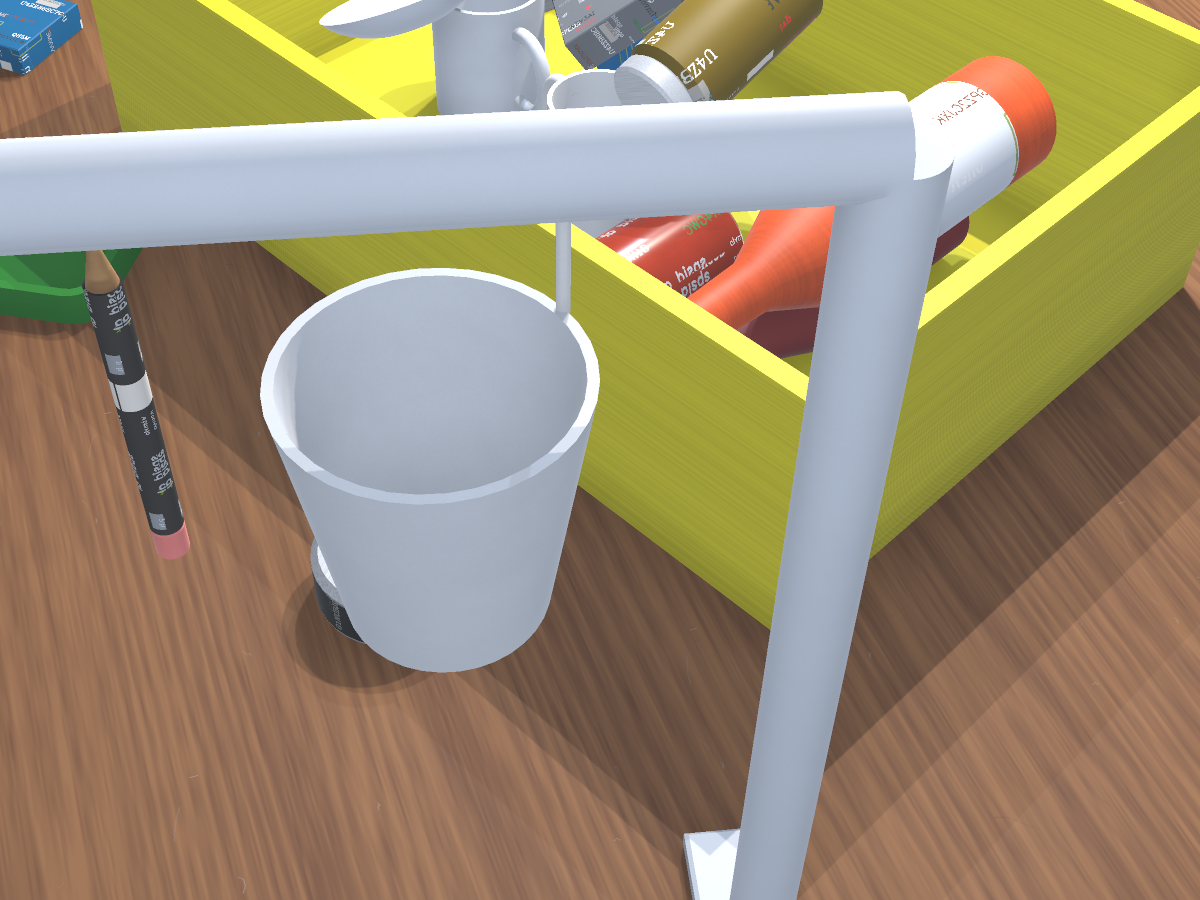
Prompt: How far is it from the mug at x=490, y=57 over to the cup at x=435, y=425 (cm)? Answer in JSON.
Response: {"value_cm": 70.7}

Prompt: How far is it from the jar at x=710, y=49 over to the pen at x=134, y=404 (cm)? Answer in JSON.
Response: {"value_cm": 62.2}

Prompt: How far is it from the spot at pixel x=1122, y=897 over to the spot at pixel x=614, y=60 (cm)? Answer in JSON.
Response: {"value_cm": 65.8}

Prompt: How far is it from the spot at pixel x=924, y=875 over to the spot at pixel x=816, y=204 (cm)? Answer in JSON.
Response: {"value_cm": 46.9}

Prompt: How far is it from the spot at pixel x=1117, y=302 over to the spot at pixel x=745, y=260 (cm)? Answer in JSON.
Response: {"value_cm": 24.4}

